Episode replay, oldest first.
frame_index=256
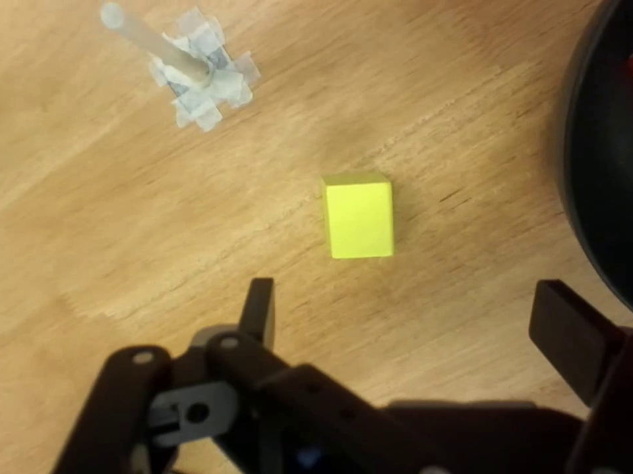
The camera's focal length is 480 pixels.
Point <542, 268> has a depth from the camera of nine inches.
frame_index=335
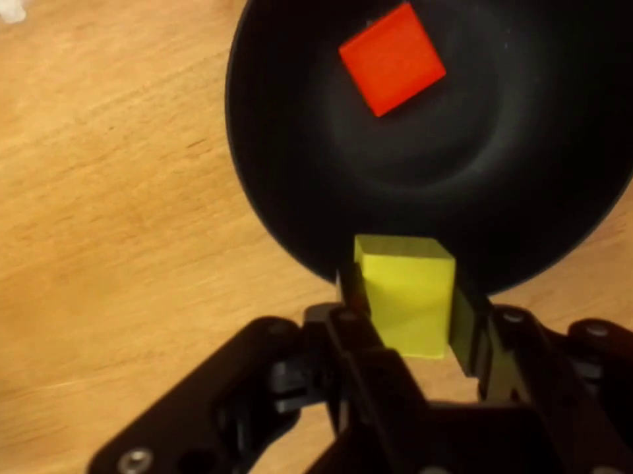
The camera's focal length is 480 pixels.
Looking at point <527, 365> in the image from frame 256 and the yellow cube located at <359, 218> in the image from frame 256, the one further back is point <527, 365> in the image from frame 256.
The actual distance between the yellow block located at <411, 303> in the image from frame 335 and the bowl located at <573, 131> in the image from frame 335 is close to five inches.
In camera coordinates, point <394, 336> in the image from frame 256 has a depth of ten inches.
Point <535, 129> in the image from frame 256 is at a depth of nine inches.
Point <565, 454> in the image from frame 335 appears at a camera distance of three inches.
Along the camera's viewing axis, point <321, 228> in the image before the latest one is ten inches out.
